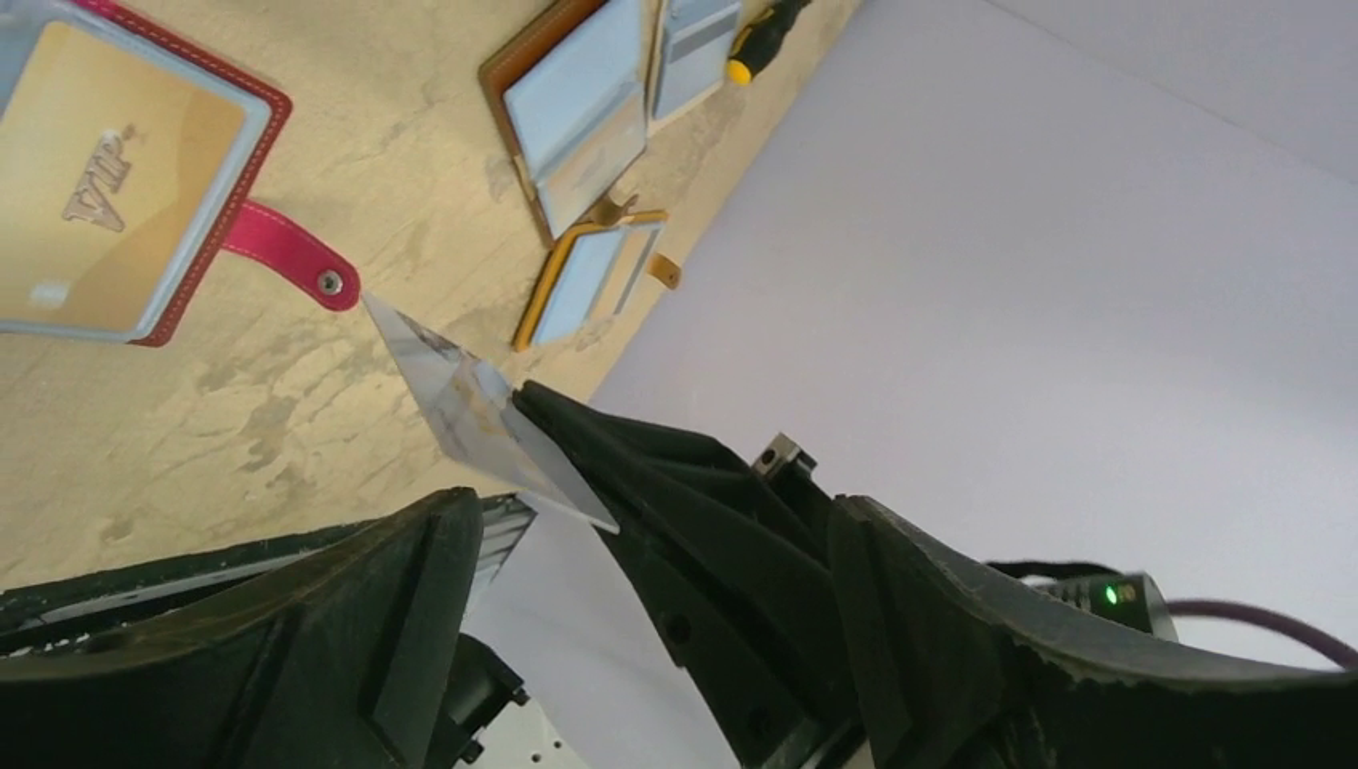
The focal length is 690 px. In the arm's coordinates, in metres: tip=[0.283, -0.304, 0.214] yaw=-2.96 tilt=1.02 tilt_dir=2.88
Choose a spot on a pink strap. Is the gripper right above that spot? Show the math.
Pink strap: pixel (289, 265)
Spot straight below the gripper: (81, 107)
Error right in the picture: about 0.006 m
Error up in the picture: about -0.087 m
Picture right, in the arm's axes = (cos(yaw), sin(yaw)) = (cos(-2.96), sin(-2.96)) = (-0.984, -0.181)
Picture up, in the arm's axes = (-sin(yaw), cos(yaw)) = (0.181, -0.984)
Move = error right * picture right + error up * picture up = 0.006 * (-0.984, -0.181) + (-0.087) * (0.181, -0.984) = (-0.022, 0.085) m
Goal = tip + move = (0.283, -0.304) + (-0.022, 0.085) = (0.261, -0.219) m
Distance to move = sqrt((-0.022)^2 + 0.085^2) = 0.088 m
Lined up (within 0.02 m)? 0.088 >= 0.02, so no
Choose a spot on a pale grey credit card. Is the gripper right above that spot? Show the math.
Pale grey credit card: pixel (481, 425)
Spot straight below the gripper: (81, 107)
Error right in the picture: about -0.006 m (measured parallel to the ground, though from here the point appears right of the landing spot)
Error up in the picture: about -0.025 m
Picture right, in the arm's axes = (cos(yaw), sin(yaw)) = (cos(-2.96), sin(-2.96)) = (-0.984, -0.181)
Picture up, in the arm's axes = (-sin(yaw), cos(yaw)) = (0.181, -0.984)
Move = error right * picture right + error up * picture up = -0.006 * (-0.984, -0.181) + (-0.025) * (0.181, -0.984) = (0.001, 0.026) m
Goal = tip + move = (0.283, -0.304) + (0.001, 0.026) = (0.284, -0.278) m
Distance to move = sqrt(0.001^2 + 0.026^2) = 0.026 m
Lined up (within 0.02 m)? 0.026 >= 0.02, so no
